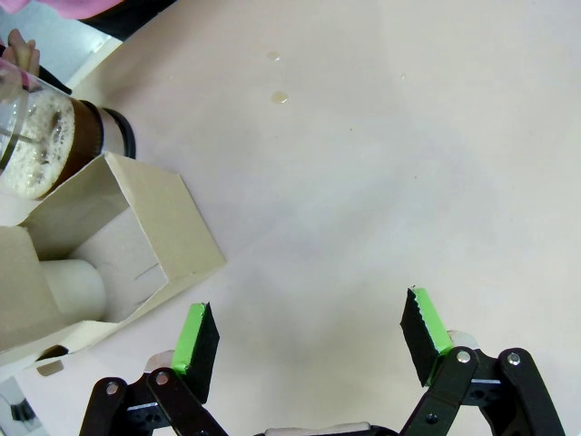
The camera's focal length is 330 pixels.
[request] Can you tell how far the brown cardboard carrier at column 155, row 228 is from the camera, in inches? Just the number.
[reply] 6.7
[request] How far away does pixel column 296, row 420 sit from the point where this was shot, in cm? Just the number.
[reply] 23.2
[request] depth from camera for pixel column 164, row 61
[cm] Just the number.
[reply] 26.7
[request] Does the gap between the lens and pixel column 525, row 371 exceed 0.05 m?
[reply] Yes.
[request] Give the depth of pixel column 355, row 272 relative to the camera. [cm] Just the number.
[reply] 23.3
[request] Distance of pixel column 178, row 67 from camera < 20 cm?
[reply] No.
